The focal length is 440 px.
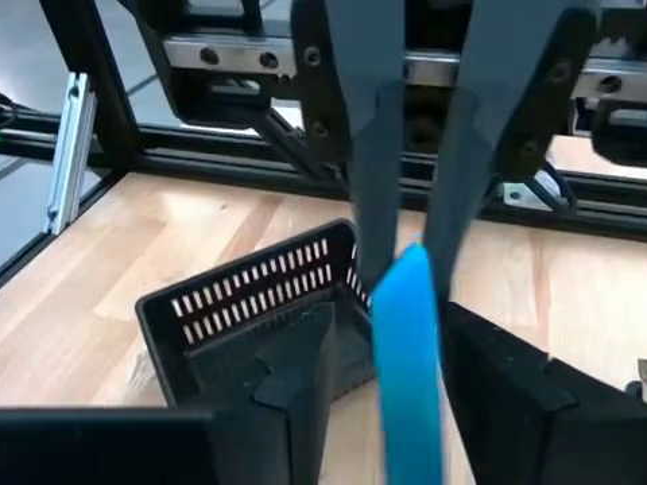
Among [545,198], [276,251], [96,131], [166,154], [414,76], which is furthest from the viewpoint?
[166,154]

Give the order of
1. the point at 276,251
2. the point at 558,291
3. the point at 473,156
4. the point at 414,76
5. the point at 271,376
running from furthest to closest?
1. the point at 558,291
2. the point at 276,251
3. the point at 414,76
4. the point at 473,156
5. the point at 271,376

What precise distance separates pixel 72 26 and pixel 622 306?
50.5 cm

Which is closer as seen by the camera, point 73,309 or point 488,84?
point 488,84

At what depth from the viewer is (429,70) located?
127 millimetres

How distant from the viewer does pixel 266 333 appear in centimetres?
31.0

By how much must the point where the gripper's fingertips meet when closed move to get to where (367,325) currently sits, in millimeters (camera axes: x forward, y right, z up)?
(203, 16, -40)

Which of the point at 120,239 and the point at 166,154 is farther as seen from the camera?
the point at 166,154

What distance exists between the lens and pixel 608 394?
0.200 feet

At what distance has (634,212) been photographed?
14.91 inches

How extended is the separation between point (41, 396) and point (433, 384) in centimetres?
29.8

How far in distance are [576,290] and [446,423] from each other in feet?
0.53

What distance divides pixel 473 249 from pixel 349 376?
0.17 m

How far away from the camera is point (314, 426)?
78 millimetres

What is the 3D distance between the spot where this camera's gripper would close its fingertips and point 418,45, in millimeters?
80

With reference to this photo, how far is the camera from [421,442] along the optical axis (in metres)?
0.08

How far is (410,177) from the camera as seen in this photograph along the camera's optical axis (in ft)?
1.39

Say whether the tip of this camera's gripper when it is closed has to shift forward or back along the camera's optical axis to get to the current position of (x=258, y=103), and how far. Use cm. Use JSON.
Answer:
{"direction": "forward", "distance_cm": 5.8}

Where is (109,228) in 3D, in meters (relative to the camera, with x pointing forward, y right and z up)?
(0.417, -0.198, 0.013)

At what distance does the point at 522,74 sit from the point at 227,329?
10.01 inches

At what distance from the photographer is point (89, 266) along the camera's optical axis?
1.244 feet

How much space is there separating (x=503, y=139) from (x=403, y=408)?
0.279 feet

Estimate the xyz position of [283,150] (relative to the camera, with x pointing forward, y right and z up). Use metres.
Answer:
(0.417, -0.037, 0.087)

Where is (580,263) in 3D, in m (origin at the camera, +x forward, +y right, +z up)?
(0.354, 0.213, -0.017)

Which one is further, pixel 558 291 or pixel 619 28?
pixel 558 291

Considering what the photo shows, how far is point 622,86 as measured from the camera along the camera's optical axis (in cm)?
12.0

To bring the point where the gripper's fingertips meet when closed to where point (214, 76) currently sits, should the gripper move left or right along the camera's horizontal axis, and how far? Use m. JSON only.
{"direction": "left", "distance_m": 0.053}
